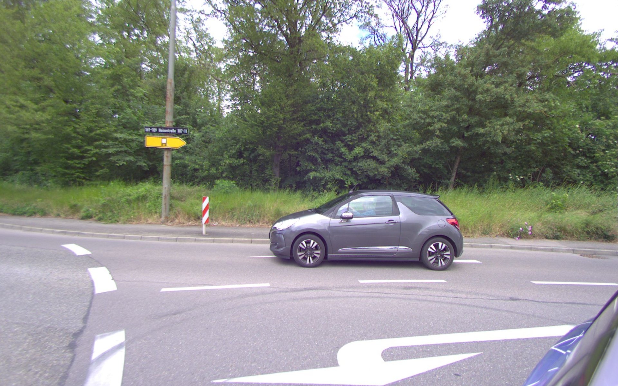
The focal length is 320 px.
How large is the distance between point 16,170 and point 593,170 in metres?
33.7

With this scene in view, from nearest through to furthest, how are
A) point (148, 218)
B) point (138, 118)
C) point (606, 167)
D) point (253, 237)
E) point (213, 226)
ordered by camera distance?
point (253, 237) → point (213, 226) → point (148, 218) → point (606, 167) → point (138, 118)

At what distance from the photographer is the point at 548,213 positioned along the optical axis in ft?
31.4

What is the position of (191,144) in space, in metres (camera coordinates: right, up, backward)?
(-5.62, 2.14, -15.80)

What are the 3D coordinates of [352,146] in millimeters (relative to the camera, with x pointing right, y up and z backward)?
(2329, 2014, -15530)

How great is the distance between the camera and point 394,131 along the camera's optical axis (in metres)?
13.4

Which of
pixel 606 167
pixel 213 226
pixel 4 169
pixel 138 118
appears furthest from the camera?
pixel 4 169

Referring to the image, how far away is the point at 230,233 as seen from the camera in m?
9.03

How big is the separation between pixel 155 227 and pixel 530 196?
12.6 meters

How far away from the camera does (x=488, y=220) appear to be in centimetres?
1003

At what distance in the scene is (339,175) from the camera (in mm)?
14160

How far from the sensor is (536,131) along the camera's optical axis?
12.2m

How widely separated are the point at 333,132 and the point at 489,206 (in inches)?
304

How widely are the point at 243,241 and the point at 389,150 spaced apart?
826cm

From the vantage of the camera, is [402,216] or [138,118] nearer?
[402,216]

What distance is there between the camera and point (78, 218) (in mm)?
11261

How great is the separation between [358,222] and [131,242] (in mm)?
5794

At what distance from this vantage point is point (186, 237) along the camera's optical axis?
8533mm

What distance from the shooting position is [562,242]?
869 centimetres

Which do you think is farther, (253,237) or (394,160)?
(394,160)

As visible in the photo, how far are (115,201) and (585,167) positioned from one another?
1818 centimetres

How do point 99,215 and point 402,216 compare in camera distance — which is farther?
point 99,215

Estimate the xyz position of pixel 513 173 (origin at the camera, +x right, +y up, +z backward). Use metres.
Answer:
(8.56, 0.62, -13.11)
